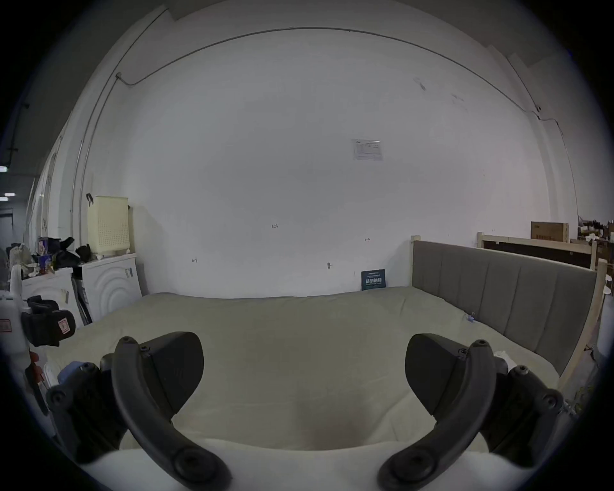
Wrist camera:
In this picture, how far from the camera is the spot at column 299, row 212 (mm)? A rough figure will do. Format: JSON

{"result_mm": 1160}

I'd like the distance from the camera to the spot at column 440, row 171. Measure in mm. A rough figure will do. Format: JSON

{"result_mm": 1115}

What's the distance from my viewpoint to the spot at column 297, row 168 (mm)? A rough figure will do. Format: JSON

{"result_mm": 1135}

